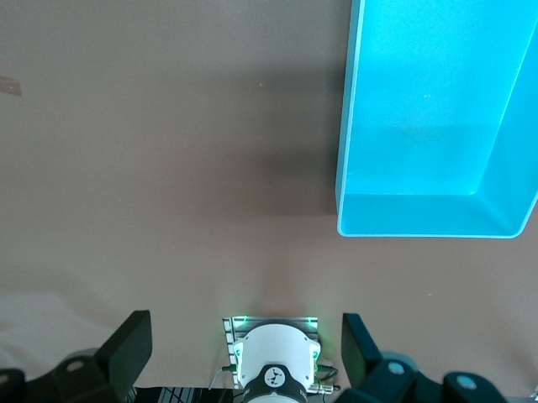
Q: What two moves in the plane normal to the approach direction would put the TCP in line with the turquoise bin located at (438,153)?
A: Right 0.259 meters; up 0.096 meters.
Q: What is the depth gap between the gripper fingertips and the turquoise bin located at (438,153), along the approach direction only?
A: 0.321 meters.
